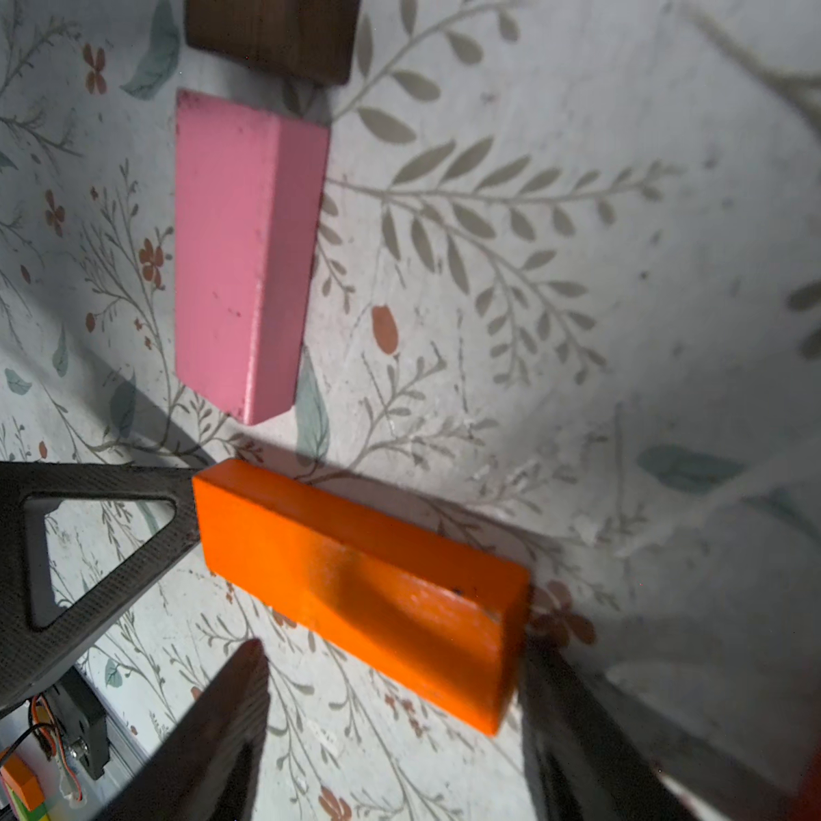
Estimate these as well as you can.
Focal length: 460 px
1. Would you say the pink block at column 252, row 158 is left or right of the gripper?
Easy: left.
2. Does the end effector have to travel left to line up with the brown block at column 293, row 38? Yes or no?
Yes
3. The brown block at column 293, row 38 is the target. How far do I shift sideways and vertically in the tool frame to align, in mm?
Move 18 mm left and 104 mm up.
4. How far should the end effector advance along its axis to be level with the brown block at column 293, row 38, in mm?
That'd be 28 mm.
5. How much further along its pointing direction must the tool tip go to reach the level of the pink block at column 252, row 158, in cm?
Something like 3.1 cm.
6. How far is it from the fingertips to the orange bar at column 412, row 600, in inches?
It's 0.7 in.
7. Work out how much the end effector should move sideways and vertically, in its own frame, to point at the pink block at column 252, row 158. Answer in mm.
You'd move 28 mm left and 87 mm up.
